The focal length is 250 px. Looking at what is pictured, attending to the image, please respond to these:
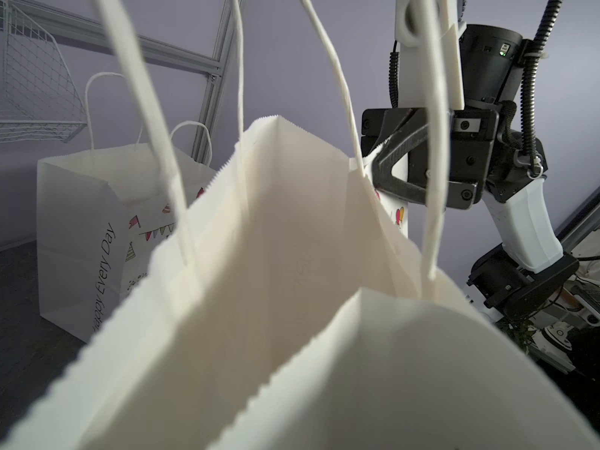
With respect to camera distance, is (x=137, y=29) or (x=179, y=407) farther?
(x=137, y=29)

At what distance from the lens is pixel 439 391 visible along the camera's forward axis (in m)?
0.062

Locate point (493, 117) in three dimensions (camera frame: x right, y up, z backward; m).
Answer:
(0.126, 0.065, -0.152)

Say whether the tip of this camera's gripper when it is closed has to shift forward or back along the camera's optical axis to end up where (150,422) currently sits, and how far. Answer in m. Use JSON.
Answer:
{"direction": "back", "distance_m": 0.022}

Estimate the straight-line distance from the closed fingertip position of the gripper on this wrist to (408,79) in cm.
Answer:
17.0

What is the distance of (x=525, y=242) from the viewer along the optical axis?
0.314m

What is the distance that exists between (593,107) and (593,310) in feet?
1.357

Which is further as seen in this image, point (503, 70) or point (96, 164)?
point (96, 164)

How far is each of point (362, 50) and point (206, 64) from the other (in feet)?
1.361

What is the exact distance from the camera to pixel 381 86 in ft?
2.025

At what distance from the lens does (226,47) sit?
28.46 inches

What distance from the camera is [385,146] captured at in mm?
139

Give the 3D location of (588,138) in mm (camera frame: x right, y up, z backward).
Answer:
(644, 181, -500)

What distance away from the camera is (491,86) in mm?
191

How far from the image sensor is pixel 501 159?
0.224 meters

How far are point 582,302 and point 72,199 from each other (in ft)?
3.145

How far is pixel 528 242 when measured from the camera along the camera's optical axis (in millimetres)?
314

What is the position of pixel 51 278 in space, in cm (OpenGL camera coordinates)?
(-36.8, -7.5, -41.6)

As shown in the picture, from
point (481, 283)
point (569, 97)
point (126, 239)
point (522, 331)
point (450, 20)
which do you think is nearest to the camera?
point (450, 20)

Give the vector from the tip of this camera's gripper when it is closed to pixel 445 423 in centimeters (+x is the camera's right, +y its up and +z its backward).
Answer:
(2.9, 0.0, 3.2)

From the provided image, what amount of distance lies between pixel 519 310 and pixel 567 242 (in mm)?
373

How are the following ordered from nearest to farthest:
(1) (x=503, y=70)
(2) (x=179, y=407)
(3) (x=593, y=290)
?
(2) (x=179, y=407) → (1) (x=503, y=70) → (3) (x=593, y=290)

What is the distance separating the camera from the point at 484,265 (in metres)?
0.404

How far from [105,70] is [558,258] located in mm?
846

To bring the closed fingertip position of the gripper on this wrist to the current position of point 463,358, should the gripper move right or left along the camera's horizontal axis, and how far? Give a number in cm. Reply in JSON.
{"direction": "right", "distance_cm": 2.8}

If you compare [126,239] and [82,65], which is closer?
[126,239]

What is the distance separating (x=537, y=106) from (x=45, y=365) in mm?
1014
